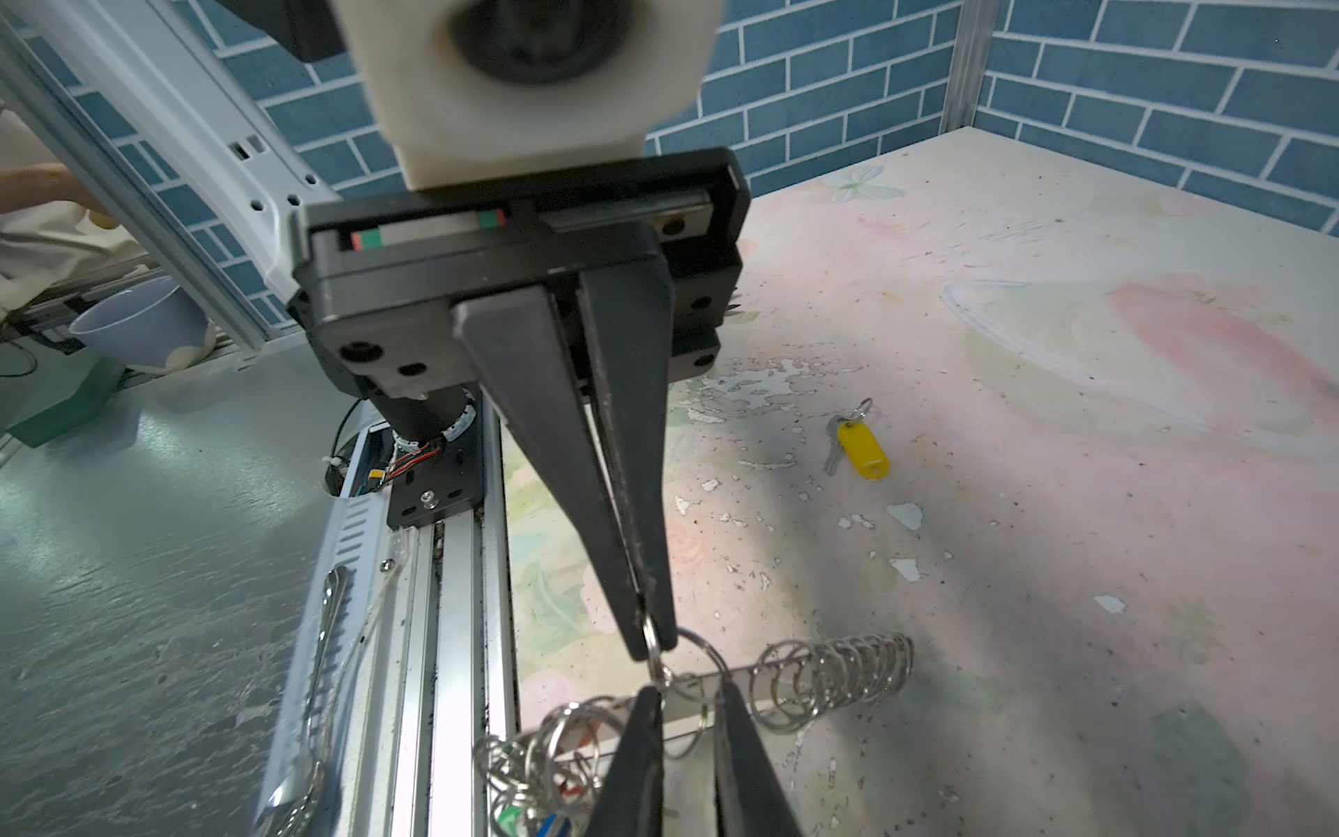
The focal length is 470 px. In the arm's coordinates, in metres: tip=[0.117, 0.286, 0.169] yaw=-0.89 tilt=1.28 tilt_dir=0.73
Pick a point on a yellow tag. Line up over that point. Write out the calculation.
Yellow tag: at (858, 440)
Spot straight below the gripper: below the picture
Gap right in the picture ~ 0.105 m
Gap up in the picture ~ 0.202 m
Picture right, in the arm's axes = (cos(yaw), sin(yaw)) = (cos(-0.89), sin(-0.89)) = (0.629, -0.777)
Picture up, in the arm's axes = (-sin(yaw), cos(yaw)) = (0.777, 0.629)
Move = gap right * picture right + gap up * picture up = 0.105 * (0.629, -0.777) + 0.202 * (0.777, 0.629) = (0.223, 0.045) m
Goal = tip + move = (0.117, 0.286) + (0.223, 0.045) = (0.340, 0.331) m
Length of the move = sqrt(0.223**2 + 0.045**2) = 0.227 m
Lined up already (within 0.02 m)? 0.227 >= 0.02, so no
